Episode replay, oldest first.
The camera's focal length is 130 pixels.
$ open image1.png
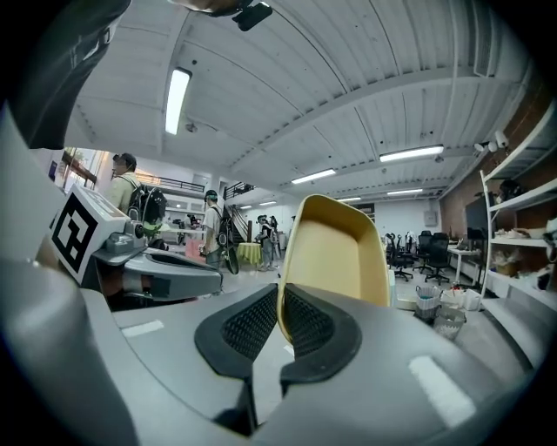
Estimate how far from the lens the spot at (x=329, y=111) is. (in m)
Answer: 1.41 m
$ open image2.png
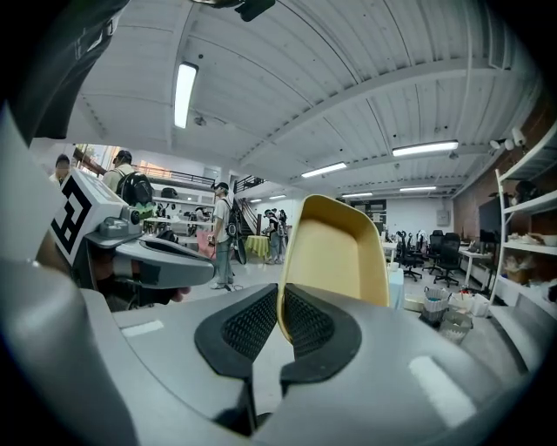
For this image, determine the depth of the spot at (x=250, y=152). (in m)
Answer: 3.18 m
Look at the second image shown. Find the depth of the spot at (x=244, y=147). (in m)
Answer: 2.95 m
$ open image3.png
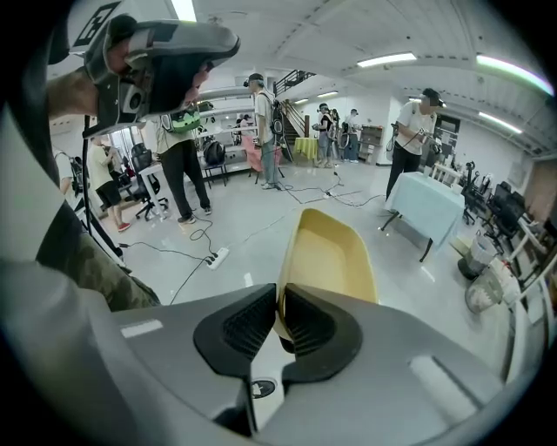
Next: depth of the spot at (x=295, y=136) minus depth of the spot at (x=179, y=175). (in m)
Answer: 4.18 m
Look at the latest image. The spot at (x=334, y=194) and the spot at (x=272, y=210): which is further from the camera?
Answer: the spot at (x=334, y=194)
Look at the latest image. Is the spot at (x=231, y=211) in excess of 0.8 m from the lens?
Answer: yes
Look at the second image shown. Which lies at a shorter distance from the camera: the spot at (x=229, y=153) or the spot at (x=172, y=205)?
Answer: the spot at (x=172, y=205)
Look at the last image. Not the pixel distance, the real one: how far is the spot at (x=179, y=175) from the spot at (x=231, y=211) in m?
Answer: 0.80 m
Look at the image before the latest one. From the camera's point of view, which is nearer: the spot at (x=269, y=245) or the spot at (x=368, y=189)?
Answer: the spot at (x=269, y=245)
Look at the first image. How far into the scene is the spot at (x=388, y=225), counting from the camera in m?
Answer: 4.17 m
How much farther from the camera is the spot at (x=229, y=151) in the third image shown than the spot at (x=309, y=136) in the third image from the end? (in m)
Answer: 0.45 m
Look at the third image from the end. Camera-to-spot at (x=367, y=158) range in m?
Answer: 2.68 m
